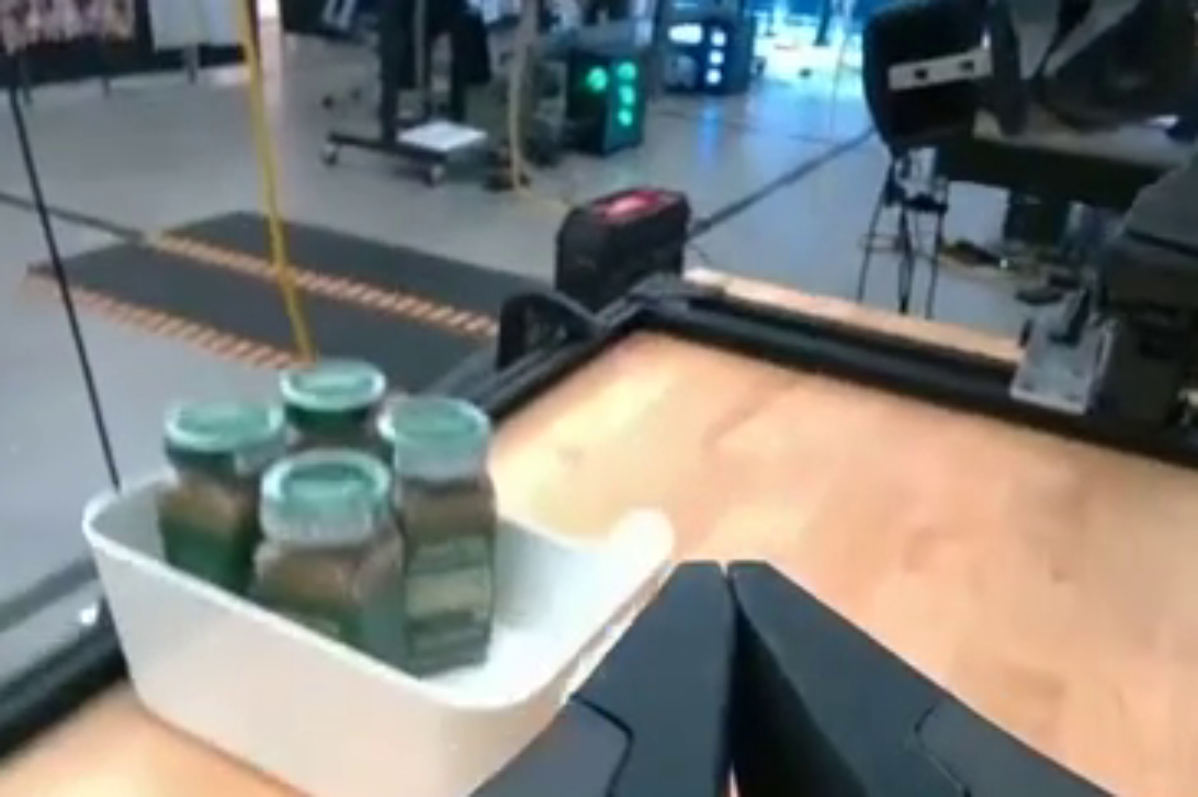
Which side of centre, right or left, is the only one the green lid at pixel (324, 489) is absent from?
right

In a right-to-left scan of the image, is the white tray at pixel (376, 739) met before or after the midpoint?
after

